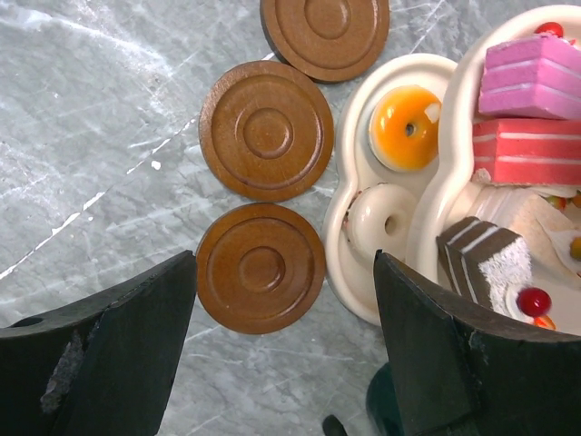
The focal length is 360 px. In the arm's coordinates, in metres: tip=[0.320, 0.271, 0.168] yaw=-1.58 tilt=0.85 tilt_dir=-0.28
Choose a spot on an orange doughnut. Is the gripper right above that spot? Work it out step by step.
Orange doughnut: at (405, 127)
Going straight down, the gripper lands at: (240, 227)
Gap right in the picture ≈ 0.131 m
Gap up in the picture ≈ 0.081 m
Picture right, in the arm's axes = (cos(yaw), sin(yaw)) = (cos(-1.58), sin(-1.58)) = (-0.009, -1.000)
Picture up, in the arm's axes = (-sin(yaw), cos(yaw)) = (1.000, -0.009)
Move = gap right × picture right + gap up × picture up = 0.131 × (-0.009, -1.000) + 0.081 × (1.000, -0.009) = (0.080, -0.132) m
New position = tip + move = (0.320, 0.271) + (0.080, -0.132) = (0.400, 0.139) m
Length of the move = √(0.080² + (-0.132)²) = 0.154 m
Lined up (within 0.02 m)? 0.154 ≥ 0.02, so no
